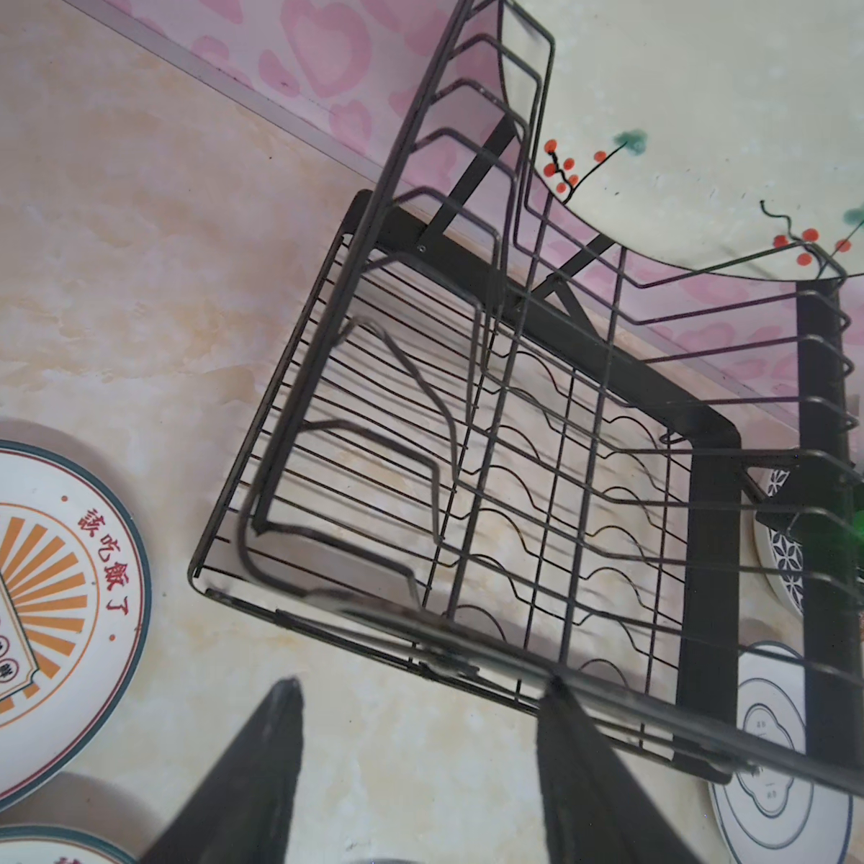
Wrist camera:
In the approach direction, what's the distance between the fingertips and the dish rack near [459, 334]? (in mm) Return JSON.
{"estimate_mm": 361}

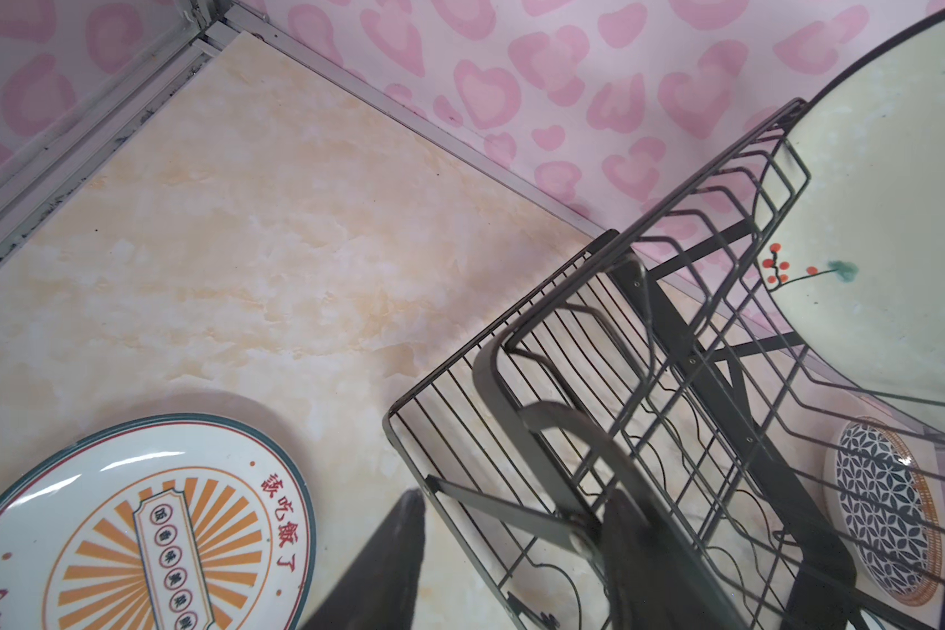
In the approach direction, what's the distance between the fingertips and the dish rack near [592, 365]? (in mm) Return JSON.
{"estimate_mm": 259}

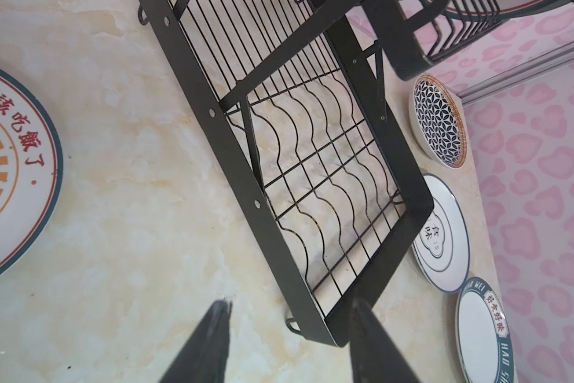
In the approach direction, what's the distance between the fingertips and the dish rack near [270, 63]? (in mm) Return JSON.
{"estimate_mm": 166}

